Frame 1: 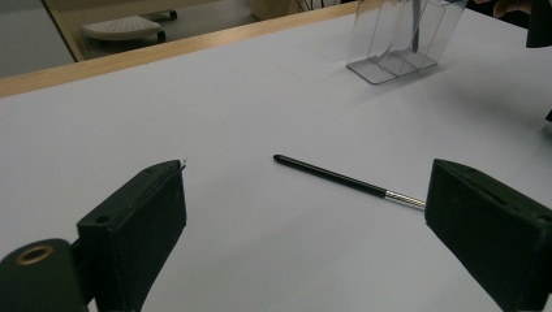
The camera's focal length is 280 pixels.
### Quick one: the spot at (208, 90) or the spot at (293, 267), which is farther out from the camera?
The spot at (208, 90).

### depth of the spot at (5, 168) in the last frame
Roughly 24.9 cm.

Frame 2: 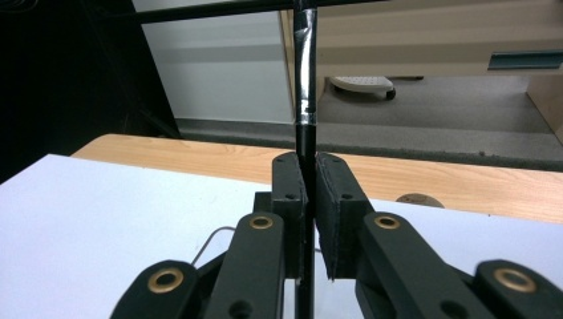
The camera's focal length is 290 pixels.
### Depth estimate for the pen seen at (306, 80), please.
Roughly 10.1 cm.

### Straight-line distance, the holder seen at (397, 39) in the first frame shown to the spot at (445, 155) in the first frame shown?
Roughly 14.1 cm.

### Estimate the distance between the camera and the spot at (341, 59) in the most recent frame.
Roughly 126.7 cm.

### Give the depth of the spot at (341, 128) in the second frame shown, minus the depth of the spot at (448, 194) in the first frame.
146.4 cm.

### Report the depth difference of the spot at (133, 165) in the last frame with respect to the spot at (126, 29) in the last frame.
Roughly -79.1 cm.

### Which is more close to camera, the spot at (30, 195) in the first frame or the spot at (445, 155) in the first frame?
The spot at (30, 195) in the first frame.

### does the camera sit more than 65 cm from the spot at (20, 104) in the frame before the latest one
Nope.

